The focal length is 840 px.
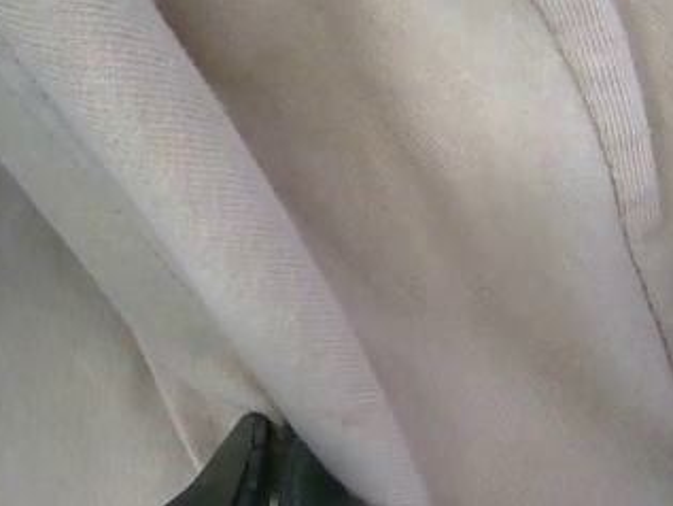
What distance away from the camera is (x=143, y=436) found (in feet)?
0.51

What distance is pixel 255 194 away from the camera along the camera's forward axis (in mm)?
125

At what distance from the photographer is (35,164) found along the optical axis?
0.456 ft

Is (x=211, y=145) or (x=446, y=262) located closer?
(x=211, y=145)

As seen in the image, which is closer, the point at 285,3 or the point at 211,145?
the point at 211,145

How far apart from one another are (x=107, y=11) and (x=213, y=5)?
3.7 centimetres

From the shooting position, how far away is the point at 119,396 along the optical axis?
157 millimetres

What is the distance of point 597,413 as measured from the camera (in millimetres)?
142

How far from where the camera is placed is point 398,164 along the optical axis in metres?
0.14

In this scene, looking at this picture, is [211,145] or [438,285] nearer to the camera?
[211,145]

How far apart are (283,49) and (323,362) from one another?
56 mm

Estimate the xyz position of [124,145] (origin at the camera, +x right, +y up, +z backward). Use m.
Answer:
(-0.029, 0.015, -0.115)

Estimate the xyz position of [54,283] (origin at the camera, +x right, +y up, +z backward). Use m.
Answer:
(-0.054, -0.006, -0.157)

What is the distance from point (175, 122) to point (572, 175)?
2.58 inches

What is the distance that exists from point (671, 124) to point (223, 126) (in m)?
0.07

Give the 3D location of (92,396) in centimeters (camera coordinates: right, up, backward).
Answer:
(-4.7, -2.8, -15.8)

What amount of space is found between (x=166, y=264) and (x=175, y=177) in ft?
0.09

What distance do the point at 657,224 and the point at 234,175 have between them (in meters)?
0.07

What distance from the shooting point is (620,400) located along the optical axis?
5.57 inches

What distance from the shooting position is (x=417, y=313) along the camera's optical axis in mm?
146

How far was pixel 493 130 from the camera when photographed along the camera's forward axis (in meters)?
0.14
